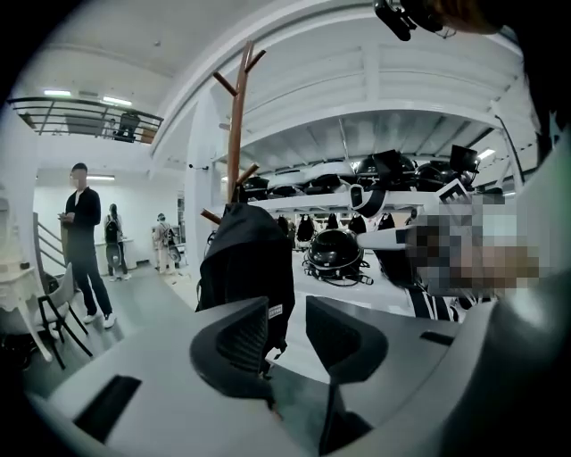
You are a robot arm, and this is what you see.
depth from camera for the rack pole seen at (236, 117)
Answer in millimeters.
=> I'd estimate 298mm.
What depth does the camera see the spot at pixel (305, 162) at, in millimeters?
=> About 1140mm from the camera.
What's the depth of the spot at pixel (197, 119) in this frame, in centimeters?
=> Its depth is about 90.4cm.
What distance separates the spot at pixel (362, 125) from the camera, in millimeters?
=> It's 556mm away.
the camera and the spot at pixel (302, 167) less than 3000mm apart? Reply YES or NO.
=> YES
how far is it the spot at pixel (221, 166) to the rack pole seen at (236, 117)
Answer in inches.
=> Around 35.6in, point to point.
